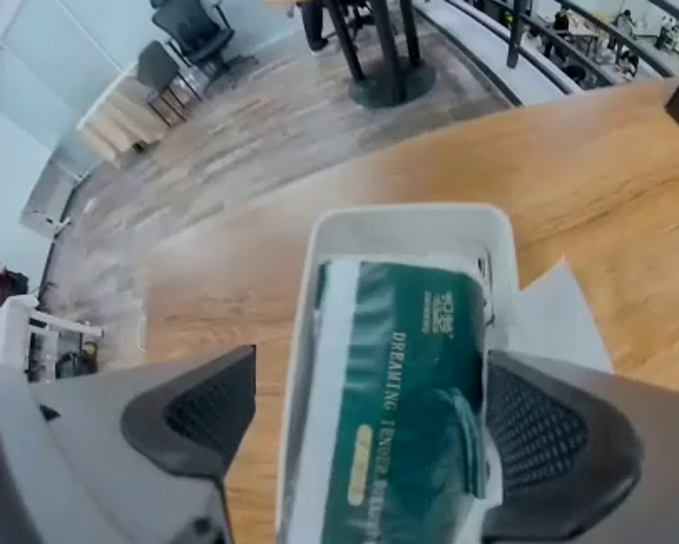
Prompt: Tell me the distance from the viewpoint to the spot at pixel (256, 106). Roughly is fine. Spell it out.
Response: One hundred seventy-eight centimetres

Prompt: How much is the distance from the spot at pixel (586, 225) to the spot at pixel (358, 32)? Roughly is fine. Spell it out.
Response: Two hundred fifty-six centimetres

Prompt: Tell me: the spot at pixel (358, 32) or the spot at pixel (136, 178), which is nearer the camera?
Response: The spot at pixel (358, 32)

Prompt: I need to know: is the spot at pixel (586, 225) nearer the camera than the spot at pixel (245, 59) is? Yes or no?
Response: Yes

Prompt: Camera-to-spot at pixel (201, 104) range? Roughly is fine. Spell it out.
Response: Two hundred twenty-seven centimetres

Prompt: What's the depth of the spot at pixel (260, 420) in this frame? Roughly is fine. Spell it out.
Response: Twenty-one centimetres

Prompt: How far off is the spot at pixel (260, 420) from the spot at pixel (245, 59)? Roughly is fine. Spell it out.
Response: Three hundred fifty-three centimetres

